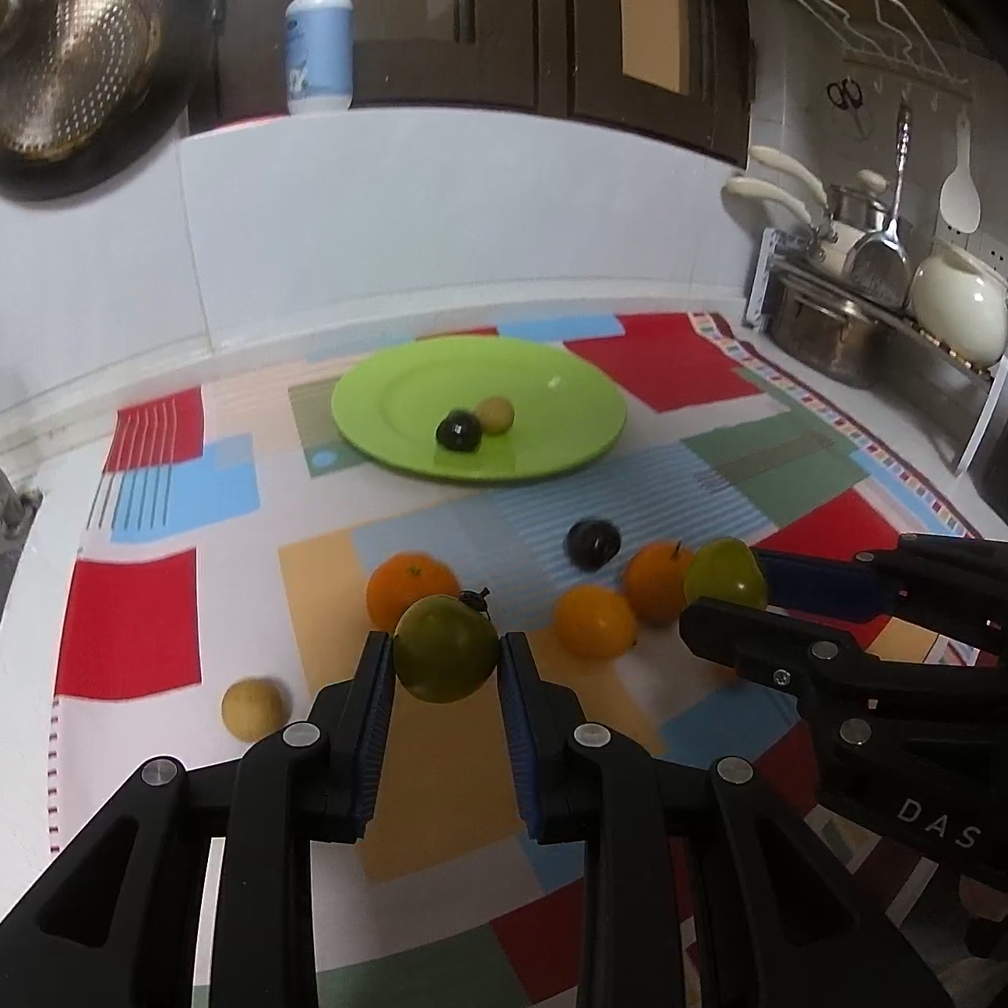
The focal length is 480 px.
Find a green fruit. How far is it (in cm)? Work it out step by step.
Position in the image: (444, 643)
Edge pixels: (399, 622), (486, 680)
Apparent size = √((486 − 399)² + (680 − 622)²) = 105 px
Physical size ≈ 2.5 cm
Distance = focal length × physical size ÷ apparent size = 480 × 2.5 ÷ 105 = 11.4 cm
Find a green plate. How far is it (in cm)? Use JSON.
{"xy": [388, 404], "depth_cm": 35.2}
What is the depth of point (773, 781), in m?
0.147
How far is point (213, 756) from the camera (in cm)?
16.4
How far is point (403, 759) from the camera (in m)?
0.169
